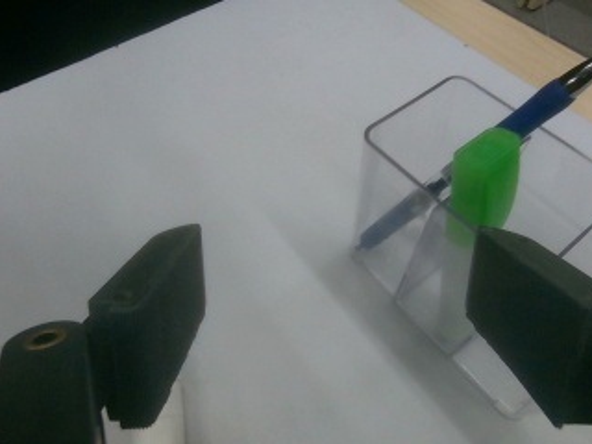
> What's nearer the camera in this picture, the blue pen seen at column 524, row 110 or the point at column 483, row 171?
The closer one is the point at column 483, row 171.
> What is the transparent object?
It is a clear plastic desk holder with compartments.
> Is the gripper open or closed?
Open
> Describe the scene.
A clear plastic holder with compartments stands on a white surface, with a blue pen and a bright green-topped item in it. Dark gripper fingers reach in from the lower left and right. A strip of light wood is visible at the top right.
